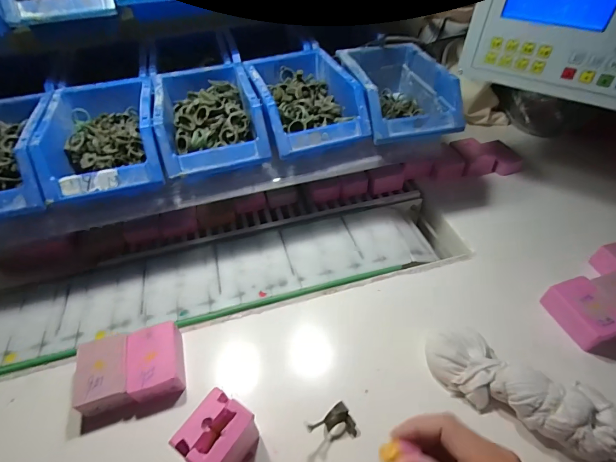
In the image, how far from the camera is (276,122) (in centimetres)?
41.6

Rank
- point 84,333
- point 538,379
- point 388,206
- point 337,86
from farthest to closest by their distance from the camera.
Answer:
point 388,206, point 337,86, point 84,333, point 538,379

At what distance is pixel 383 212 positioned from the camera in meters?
0.545

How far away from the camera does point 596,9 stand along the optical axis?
0.369m

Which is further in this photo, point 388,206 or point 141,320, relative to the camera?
point 388,206

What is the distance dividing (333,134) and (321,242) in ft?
0.495

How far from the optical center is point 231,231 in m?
0.525

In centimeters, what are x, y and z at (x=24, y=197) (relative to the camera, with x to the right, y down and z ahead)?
(-30.1, -3.6, 37.2)

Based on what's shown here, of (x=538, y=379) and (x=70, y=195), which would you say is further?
(x=70, y=195)

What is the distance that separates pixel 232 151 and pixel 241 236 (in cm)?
14.3

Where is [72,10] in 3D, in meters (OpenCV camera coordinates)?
(-0.281, -0.263, 0.418)

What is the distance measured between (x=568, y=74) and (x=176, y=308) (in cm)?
54.4

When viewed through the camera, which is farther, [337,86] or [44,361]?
[337,86]

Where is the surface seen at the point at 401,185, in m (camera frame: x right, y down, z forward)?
(0.152, -0.074, 0.573)

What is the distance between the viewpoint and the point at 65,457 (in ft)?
1.093

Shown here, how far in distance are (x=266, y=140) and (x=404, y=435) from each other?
1.087ft

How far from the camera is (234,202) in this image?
540 mm

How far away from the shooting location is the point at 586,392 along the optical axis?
31.9 centimetres

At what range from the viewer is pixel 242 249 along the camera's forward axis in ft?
1.636

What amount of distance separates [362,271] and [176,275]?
24.7 centimetres

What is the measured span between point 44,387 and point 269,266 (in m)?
0.278

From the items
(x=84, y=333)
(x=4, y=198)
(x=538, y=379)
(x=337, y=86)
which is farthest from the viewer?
(x=337, y=86)

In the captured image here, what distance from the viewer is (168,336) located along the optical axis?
380mm
